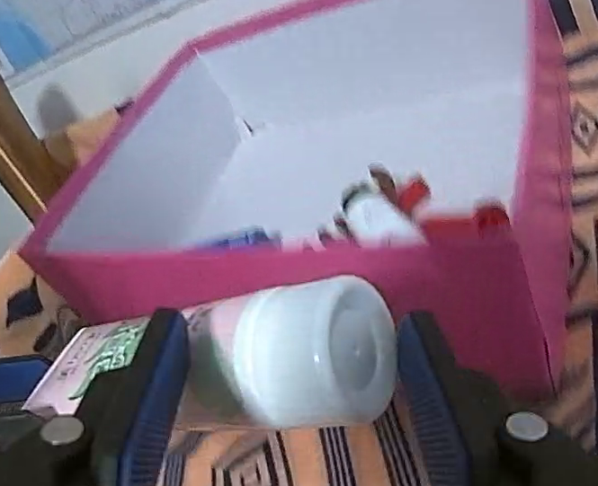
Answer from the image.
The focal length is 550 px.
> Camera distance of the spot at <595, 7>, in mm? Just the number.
317
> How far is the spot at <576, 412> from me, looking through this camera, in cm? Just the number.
20.4
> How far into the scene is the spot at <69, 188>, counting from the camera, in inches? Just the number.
14.1
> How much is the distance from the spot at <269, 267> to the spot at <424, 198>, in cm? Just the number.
15.8
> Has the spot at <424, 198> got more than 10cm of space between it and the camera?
yes
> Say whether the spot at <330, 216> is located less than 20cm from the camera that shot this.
no
